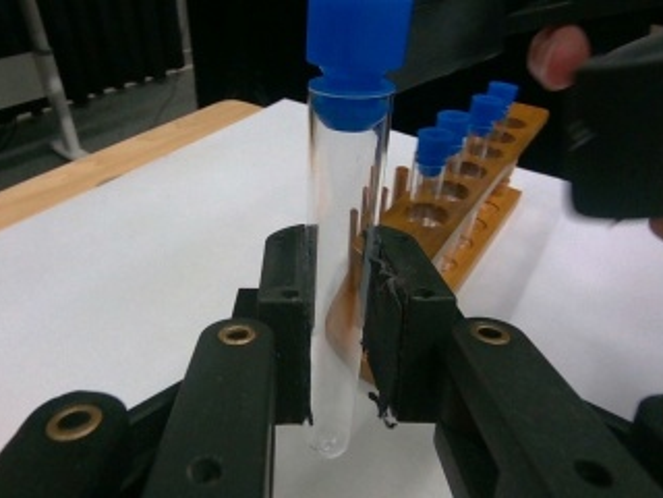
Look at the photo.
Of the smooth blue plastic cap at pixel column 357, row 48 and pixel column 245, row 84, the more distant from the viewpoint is pixel column 245, row 84.
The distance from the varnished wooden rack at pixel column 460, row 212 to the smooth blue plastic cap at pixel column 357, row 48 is 0.189 metres.
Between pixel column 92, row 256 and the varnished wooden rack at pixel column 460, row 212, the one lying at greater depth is pixel column 92, row 256.
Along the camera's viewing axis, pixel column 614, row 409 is 0.255 metres out.
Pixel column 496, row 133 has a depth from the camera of 0.310 metres.
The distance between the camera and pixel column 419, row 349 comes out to 0.077 metres.
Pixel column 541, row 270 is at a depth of 0.343 metres.
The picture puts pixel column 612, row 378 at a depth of 0.271 metres.
